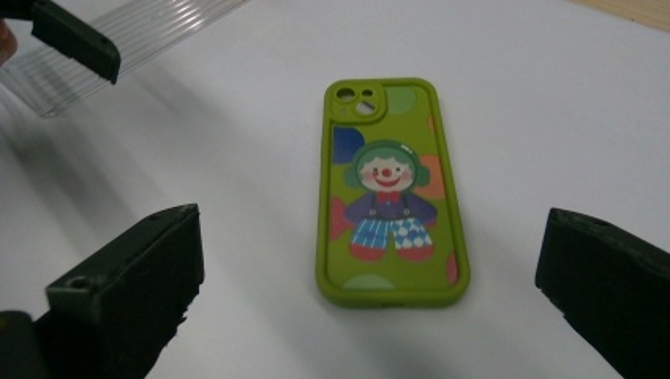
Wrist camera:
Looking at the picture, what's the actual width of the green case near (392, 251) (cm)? 7.4 centimetres
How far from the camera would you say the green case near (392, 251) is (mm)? 173 millimetres
